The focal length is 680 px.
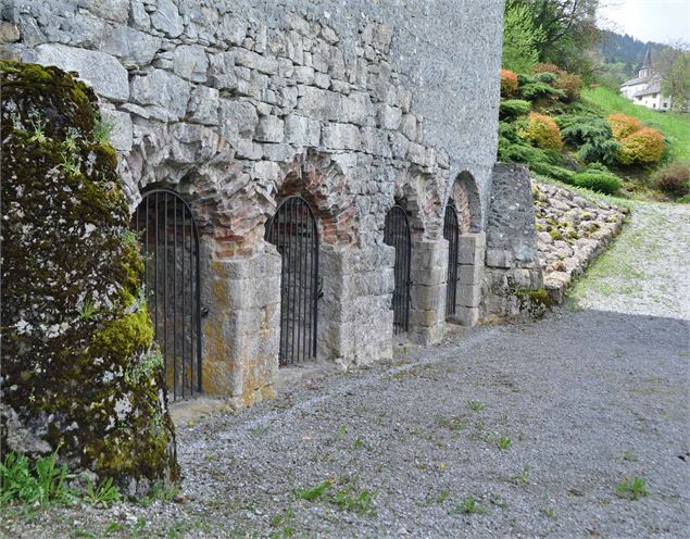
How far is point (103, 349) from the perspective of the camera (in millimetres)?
3523

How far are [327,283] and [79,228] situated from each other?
13.8ft

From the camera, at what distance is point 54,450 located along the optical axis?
10.7 ft

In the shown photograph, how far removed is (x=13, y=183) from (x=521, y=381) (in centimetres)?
596

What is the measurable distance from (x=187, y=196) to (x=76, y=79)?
1.79 metres

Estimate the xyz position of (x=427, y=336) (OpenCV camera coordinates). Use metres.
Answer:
(1.18, 0.96, 9.77)

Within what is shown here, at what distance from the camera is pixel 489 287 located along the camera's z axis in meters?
11.8

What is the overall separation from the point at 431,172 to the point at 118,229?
20.1 feet

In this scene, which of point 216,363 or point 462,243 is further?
point 462,243

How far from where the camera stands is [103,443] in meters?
3.38

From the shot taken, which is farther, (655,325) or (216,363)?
(655,325)

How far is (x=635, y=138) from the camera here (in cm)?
2273

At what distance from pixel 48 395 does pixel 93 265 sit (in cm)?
72

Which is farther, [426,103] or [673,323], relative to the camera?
[673,323]

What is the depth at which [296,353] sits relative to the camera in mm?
7777

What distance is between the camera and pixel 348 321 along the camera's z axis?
773 centimetres

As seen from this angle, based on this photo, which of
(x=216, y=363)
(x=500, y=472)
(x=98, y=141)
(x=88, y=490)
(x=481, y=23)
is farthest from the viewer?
(x=481, y=23)

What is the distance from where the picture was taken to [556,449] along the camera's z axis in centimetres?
546

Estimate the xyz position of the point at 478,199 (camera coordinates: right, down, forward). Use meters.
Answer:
(2.22, -1.17, 11.37)

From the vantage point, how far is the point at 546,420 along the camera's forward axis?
6301 millimetres

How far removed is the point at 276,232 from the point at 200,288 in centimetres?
156

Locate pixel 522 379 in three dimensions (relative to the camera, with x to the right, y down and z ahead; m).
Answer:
(2.06, 1.28, 7.93)

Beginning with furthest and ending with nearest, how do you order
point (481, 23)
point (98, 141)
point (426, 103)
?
point (481, 23), point (426, 103), point (98, 141)
